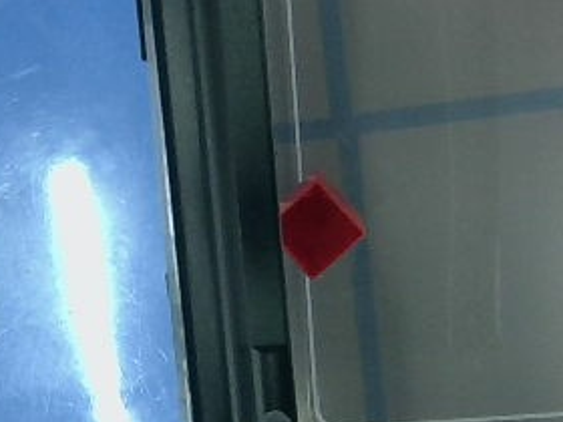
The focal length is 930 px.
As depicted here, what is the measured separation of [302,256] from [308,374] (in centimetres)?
6.8

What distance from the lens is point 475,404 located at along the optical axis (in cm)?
46.4

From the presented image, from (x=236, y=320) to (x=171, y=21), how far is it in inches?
3.75

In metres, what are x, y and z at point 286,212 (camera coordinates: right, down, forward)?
(0.002, 0.001, 0.421)

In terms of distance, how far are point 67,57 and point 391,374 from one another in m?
0.22

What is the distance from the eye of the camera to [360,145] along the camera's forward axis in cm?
44.3

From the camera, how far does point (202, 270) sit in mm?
291

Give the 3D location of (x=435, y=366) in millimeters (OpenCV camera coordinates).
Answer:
(75, 76, 461)

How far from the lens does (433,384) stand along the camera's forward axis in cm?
46.2

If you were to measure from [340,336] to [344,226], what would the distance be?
0.204 feet

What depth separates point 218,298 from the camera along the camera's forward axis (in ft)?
0.96

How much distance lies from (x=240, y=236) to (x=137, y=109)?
160 millimetres

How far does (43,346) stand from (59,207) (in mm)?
71

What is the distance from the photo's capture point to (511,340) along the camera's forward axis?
460mm

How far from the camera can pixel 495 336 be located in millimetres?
459

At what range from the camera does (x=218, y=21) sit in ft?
0.94

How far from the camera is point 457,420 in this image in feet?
1.52

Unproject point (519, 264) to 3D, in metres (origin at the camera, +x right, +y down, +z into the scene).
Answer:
(0.113, 0.026, 0.455)
